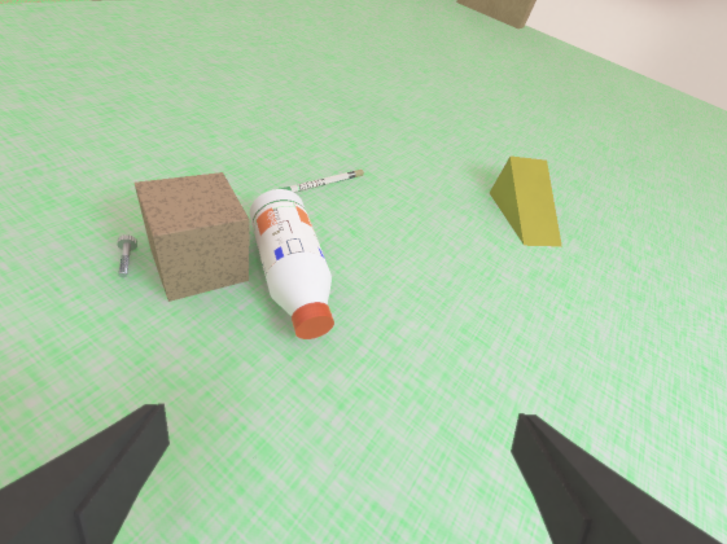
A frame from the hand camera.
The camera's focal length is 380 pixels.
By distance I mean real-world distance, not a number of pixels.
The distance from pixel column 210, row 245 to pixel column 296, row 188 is 0.167 m.
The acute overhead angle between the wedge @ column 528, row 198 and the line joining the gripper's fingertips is 78 degrees.
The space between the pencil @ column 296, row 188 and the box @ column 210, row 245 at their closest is 0.071 m.
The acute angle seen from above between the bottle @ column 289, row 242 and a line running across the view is 70 degrees.
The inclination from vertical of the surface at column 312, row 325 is 0 degrees.
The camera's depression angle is 45 degrees.
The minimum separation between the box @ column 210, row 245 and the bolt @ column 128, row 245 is 0.009 m.
